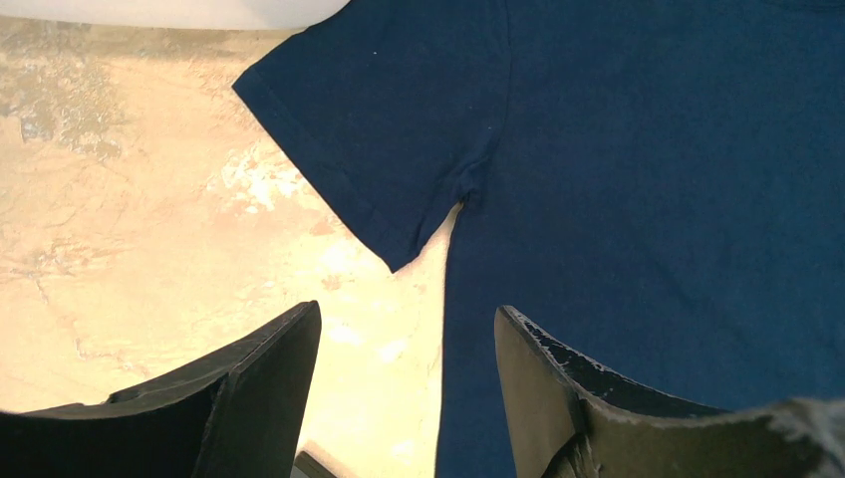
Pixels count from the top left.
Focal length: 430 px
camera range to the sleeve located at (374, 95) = 0.297 meters
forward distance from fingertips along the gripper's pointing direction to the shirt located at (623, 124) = 0.174 meters
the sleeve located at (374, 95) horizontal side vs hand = left
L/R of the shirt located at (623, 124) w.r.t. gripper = right
